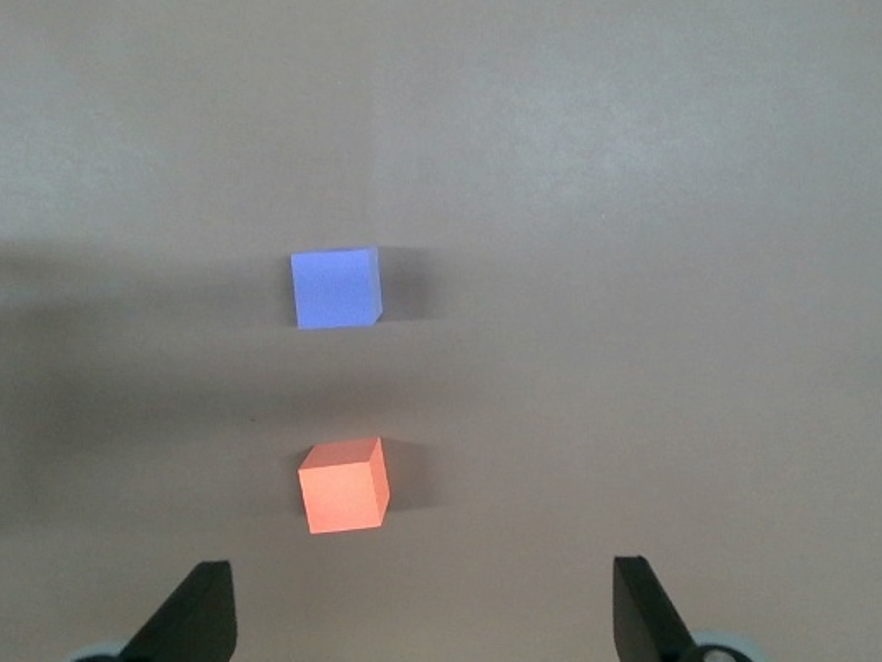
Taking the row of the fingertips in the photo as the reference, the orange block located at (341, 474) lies above it.
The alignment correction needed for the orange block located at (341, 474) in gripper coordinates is 9.1 cm left and 10.1 cm down.
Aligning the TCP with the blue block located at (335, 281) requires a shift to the left.
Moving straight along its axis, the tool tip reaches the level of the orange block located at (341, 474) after 37.0 cm.
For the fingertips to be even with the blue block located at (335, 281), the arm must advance 35.0 cm.
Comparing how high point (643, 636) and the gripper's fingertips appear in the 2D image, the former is lower.
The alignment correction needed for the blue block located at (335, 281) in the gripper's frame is 8.8 cm left and 6.2 cm up.
